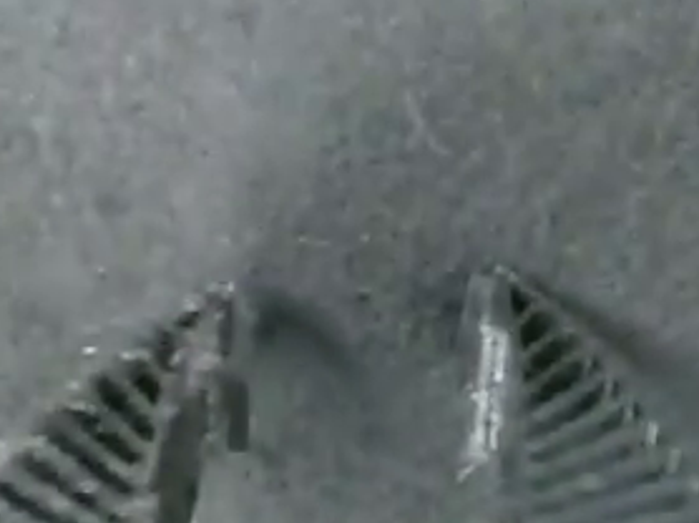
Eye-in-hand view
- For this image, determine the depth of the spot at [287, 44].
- 4.7 inches
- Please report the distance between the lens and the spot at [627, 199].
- 4.5 inches
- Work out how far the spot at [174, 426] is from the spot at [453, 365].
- 1.3 inches
